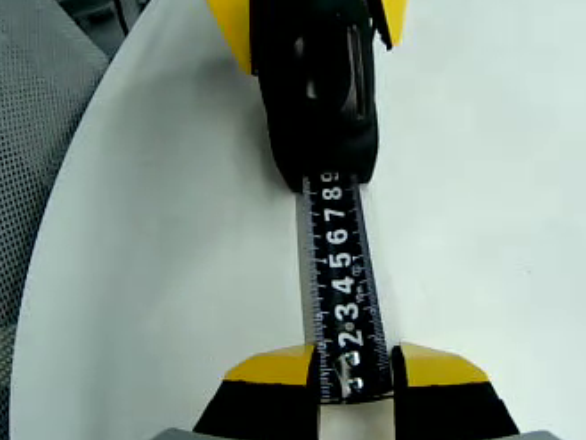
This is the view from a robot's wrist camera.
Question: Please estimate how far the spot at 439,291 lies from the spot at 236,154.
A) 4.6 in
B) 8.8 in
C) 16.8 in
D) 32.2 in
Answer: A) 4.6 in

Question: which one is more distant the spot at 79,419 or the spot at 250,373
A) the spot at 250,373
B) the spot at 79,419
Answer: B) the spot at 79,419

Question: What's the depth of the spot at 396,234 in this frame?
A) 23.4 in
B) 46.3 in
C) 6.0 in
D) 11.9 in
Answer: C) 6.0 in

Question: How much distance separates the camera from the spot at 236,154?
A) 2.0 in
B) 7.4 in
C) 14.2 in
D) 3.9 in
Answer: B) 7.4 in

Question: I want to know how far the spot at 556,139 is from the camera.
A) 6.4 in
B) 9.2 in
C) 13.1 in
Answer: A) 6.4 in

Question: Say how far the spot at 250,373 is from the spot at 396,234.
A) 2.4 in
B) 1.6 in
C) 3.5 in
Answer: C) 3.5 in

